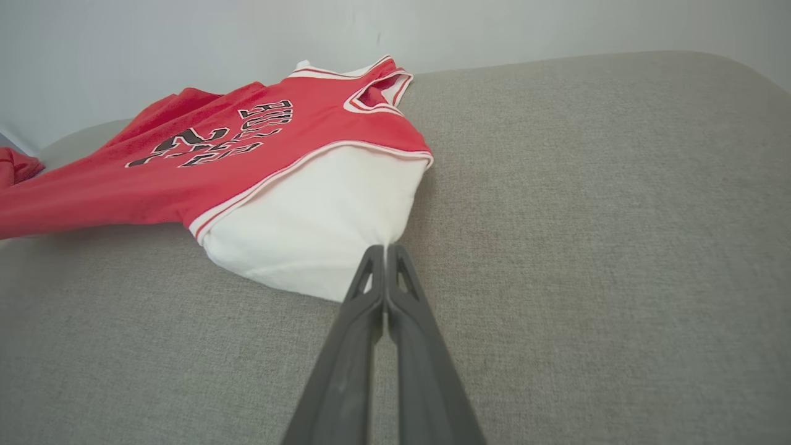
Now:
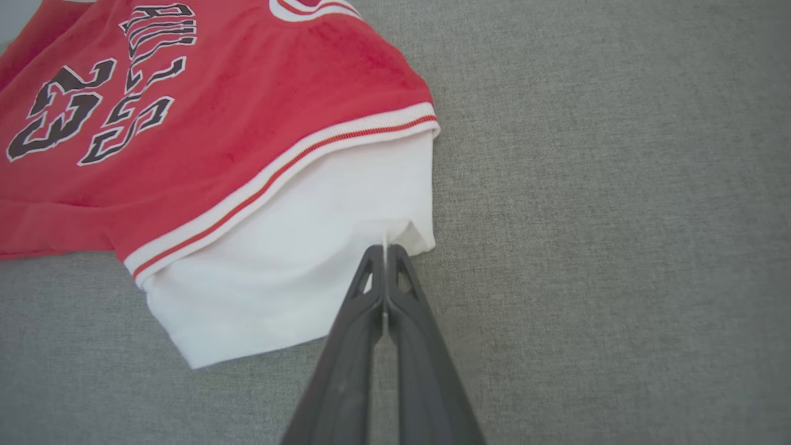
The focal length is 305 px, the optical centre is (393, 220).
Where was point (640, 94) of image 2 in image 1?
[674, 261]
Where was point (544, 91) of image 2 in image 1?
[586, 248]
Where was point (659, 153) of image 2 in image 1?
[694, 321]
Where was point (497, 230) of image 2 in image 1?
[541, 377]
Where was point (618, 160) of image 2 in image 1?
[656, 323]
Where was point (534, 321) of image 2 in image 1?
out of view
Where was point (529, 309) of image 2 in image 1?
out of view
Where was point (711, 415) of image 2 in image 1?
out of view
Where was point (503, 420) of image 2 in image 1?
out of view
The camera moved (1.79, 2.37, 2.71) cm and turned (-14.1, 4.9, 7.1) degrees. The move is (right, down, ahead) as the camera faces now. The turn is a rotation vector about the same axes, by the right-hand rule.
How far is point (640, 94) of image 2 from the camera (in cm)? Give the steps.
In image 1: (674, 261)
Lens distortion: too large to triangulate
Depth by eye ≈ 13.9 cm
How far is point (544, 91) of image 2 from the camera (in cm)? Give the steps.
In image 1: (586, 248)
Lens distortion: small
With the camera's turn undone = (586, 248) rotated by (14.1, -4.9, -7.1) degrees = (551, 151)
Shift in y = 151 - 91 = 60 px
Pixels from centre = 151 - 220 = -69 px
Depth = (focal length · move down - pixels from centre · move ahead) / shift = (305 · 2.37 - (-69) · 2.71) / 60 = (722.85 - (-186.99)) / 60 = 909.84 / 60 = 15.2 cm
